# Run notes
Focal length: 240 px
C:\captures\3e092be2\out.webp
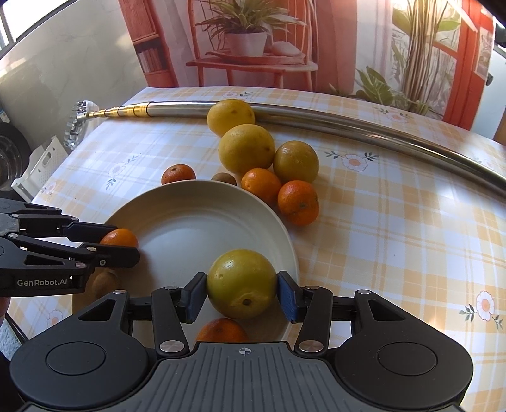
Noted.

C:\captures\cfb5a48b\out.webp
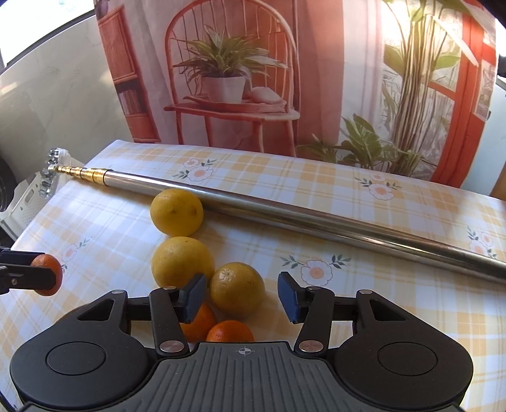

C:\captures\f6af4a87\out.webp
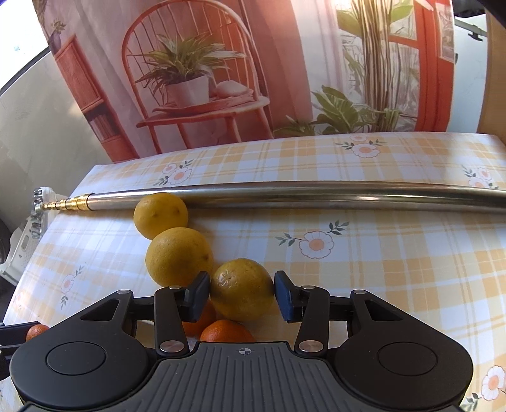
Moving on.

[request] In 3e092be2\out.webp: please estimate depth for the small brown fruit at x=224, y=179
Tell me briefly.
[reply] Around 23.1 centimetres.
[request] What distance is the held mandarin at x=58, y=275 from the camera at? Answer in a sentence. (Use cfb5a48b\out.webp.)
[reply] I'd say 14.5 centimetres.
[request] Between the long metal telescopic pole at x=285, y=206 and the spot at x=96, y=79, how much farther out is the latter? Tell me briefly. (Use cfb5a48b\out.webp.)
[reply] About 60.5 centimetres further away.
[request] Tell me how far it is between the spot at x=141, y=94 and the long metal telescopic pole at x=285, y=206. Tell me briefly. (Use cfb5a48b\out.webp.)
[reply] Around 78.4 centimetres, point to point.
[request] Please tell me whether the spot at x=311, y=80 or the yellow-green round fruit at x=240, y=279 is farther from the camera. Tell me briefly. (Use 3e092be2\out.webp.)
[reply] Looks like the spot at x=311, y=80.
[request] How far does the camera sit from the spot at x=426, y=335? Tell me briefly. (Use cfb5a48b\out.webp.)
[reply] Somewhere near 4.9 centimetres.
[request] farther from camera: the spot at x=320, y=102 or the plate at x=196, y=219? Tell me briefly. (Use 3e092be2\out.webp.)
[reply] The spot at x=320, y=102.
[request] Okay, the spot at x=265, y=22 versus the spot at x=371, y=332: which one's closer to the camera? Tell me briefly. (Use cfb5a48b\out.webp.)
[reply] The spot at x=371, y=332.
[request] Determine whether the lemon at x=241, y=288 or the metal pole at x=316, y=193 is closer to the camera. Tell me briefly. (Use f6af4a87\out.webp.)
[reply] The lemon.
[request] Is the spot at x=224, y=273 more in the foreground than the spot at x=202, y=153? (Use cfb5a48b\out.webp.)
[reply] yes
